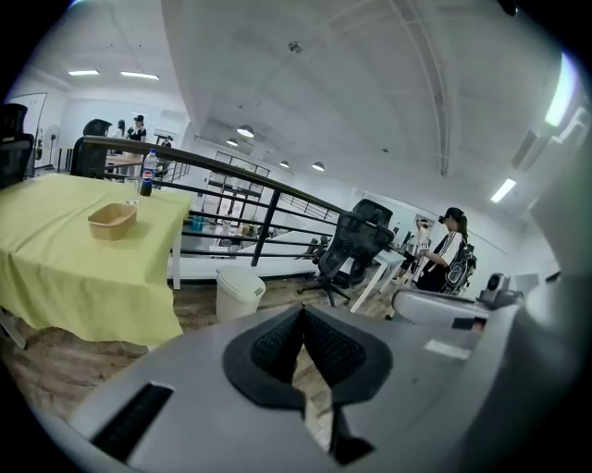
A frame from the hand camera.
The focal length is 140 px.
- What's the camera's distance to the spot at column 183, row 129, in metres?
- Depth: 3.216 metres.
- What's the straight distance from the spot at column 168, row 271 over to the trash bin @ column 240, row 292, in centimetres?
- Around 77.4 centimetres, point to point.
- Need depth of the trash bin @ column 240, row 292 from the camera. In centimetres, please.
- Approximately 72.1 centimetres.
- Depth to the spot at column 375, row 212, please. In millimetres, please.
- Estimated at 1056 millimetres.
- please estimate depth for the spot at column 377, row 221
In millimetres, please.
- Close to 1065 millimetres.
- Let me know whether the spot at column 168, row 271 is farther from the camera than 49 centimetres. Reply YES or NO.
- YES
